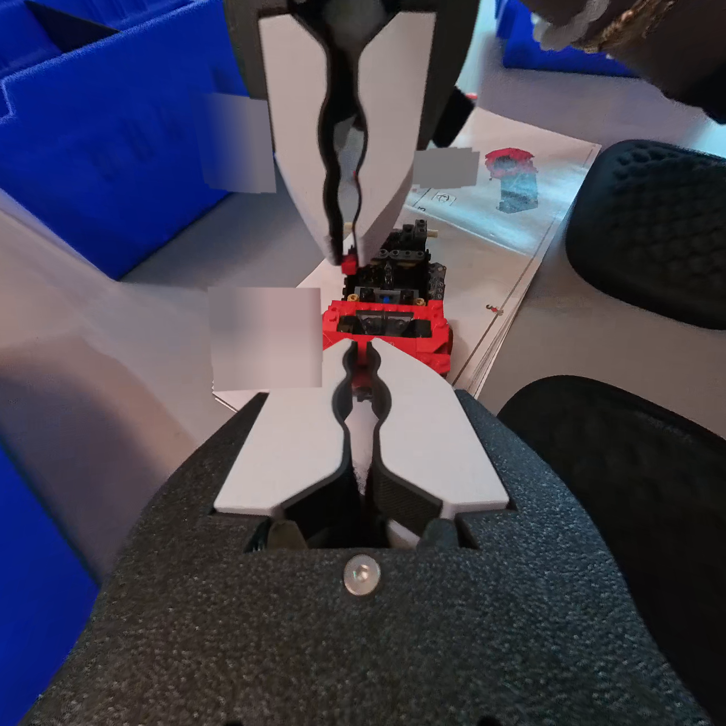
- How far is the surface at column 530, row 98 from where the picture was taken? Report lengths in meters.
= 0.334
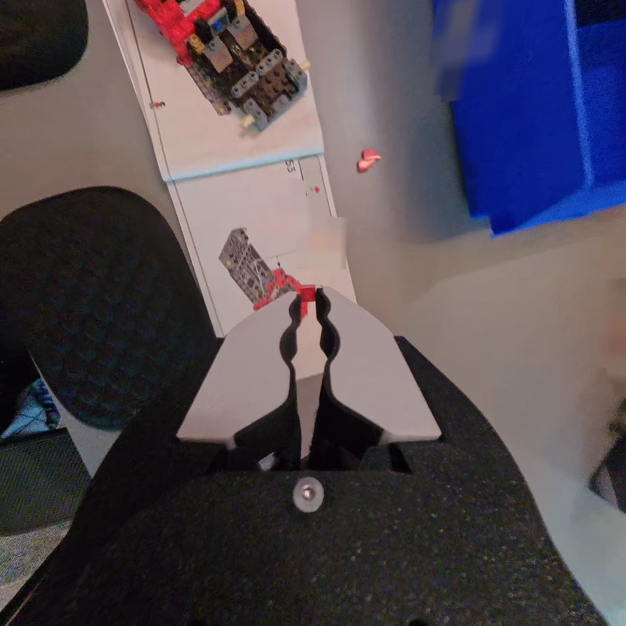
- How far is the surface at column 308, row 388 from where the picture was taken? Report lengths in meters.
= 0.243
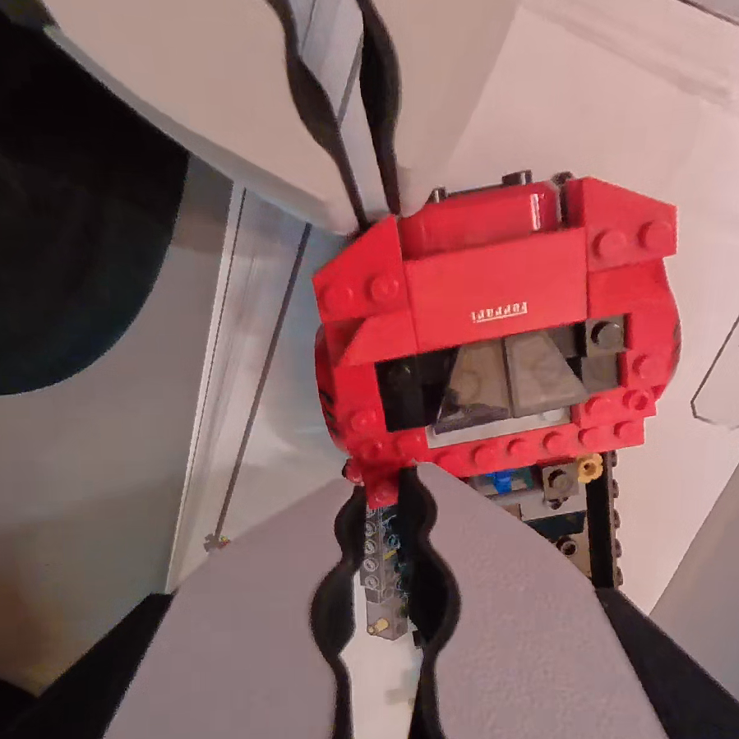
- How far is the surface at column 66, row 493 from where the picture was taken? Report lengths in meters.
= 0.159
